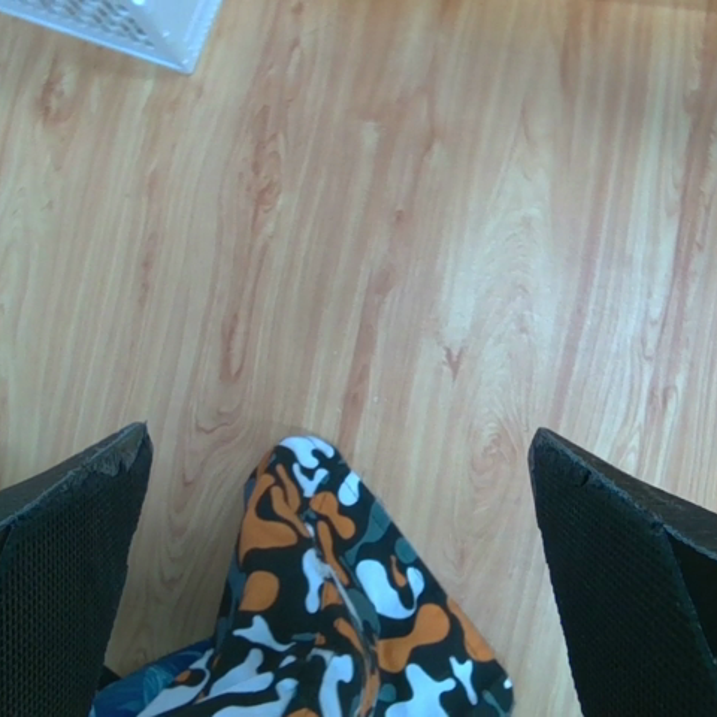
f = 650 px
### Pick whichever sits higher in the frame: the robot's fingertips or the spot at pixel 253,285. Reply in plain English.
In the frame, the spot at pixel 253,285 appears higher than the robot's fingertips.

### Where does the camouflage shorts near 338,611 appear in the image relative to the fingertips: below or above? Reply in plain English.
The camouflage shorts near 338,611 appears below the fingertips in the image.

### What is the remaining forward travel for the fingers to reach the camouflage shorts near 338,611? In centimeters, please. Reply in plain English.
Along where the gripper points, the separation between its tips and the camouflage shorts near 338,611 is 2.6 cm.

